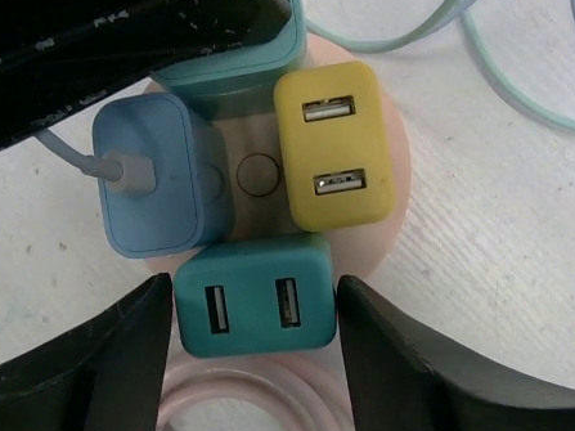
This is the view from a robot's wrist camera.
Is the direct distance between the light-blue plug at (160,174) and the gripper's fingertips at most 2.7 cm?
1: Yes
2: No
2
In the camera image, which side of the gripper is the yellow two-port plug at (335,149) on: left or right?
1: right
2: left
1
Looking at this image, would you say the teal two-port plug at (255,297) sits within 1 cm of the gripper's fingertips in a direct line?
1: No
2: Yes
1
